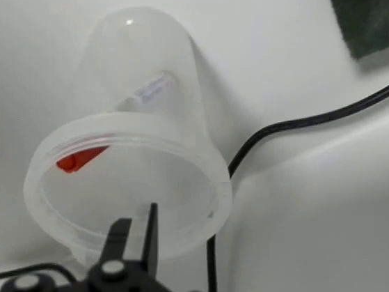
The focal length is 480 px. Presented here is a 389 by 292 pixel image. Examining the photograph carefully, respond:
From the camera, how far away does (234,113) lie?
14.75 inches

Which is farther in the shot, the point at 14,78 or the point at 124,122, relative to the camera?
the point at 14,78

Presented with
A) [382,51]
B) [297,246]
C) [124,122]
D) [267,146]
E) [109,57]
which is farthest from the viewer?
[267,146]

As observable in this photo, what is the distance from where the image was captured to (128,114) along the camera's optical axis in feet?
0.660

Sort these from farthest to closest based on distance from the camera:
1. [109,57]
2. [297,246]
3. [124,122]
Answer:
1. [297,246]
2. [109,57]
3. [124,122]

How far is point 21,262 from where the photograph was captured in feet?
1.701

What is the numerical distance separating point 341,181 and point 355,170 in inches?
0.52

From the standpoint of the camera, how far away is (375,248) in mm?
335

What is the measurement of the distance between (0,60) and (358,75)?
0.254 metres

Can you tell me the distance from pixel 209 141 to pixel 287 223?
0.636 ft

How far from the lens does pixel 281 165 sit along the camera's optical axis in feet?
1.362

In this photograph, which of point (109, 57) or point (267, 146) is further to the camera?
point (267, 146)

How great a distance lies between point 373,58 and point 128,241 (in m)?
0.270

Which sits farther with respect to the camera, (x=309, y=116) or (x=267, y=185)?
(x=267, y=185)

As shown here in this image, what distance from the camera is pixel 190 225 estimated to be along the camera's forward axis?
0.852ft

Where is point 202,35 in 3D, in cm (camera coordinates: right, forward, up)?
(0.5, 32.5, 7.4)

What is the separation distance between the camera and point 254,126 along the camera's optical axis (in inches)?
15.17

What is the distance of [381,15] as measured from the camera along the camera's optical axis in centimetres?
29.9

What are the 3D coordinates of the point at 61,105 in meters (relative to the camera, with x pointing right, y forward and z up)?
(-0.102, 0.364, 0.031)

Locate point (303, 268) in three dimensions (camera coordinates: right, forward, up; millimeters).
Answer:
(82, 357, -93)

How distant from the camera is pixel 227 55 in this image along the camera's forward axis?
1.106 feet

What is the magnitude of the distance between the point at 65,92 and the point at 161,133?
0.176 metres

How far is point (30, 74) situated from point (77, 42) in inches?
1.82
